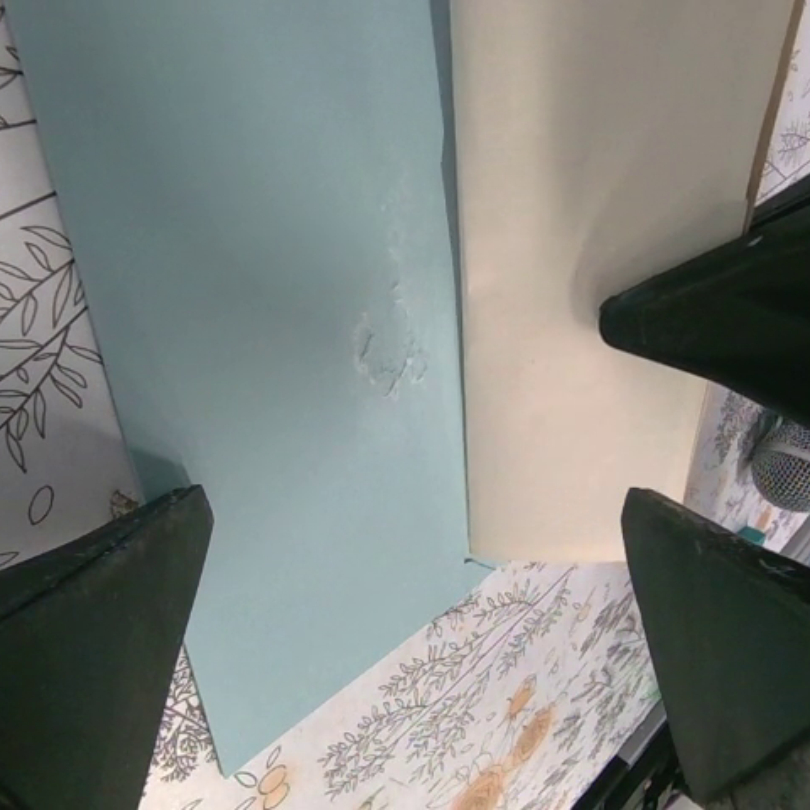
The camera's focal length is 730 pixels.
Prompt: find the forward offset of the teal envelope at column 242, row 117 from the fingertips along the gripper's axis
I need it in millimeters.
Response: Approximately 44 mm

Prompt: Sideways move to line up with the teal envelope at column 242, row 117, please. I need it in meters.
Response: 0.030 m to the left

